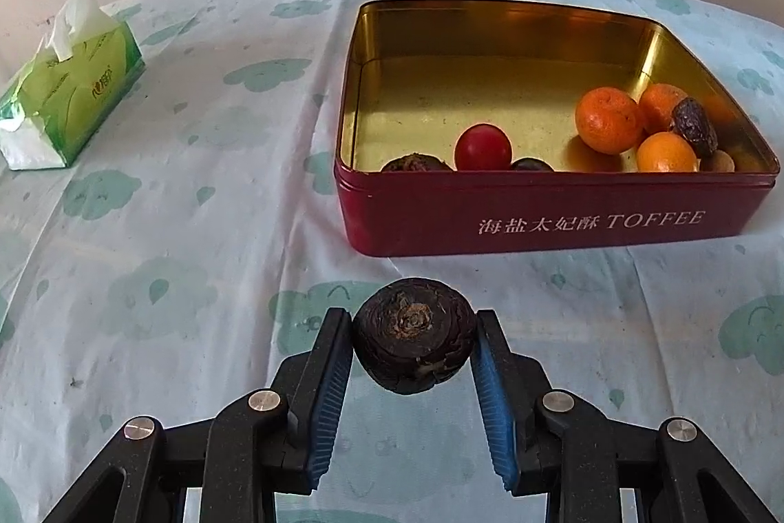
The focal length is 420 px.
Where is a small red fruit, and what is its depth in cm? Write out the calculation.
Location: (484, 145)
Endpoints: (456, 147), (511, 147)
Size in pixels = 511 − 456 = 55 px
True size ≈ 2.8 cm
Distance = focal length × true size ÷ size in pixels = 420 × 2.8 ÷ 55 = 21.4 cm
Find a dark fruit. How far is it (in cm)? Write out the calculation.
Location: (416, 329)
Endpoints: (361, 361), (469, 304)
Size in pixels = √((469 − 361)² + (361 − 304)²) = 122 px
True size ≈ 3.4 cm
Distance = focal length × true size ÷ size in pixels = 420 × 3.4 ÷ 122 = 11.7 cm
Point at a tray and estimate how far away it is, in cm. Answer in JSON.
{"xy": [431, 67], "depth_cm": 29.8}
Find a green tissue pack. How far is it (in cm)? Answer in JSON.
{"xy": [64, 92], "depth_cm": 22.7}
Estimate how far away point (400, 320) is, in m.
0.112
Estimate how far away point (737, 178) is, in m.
0.161
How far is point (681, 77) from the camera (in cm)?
25.5
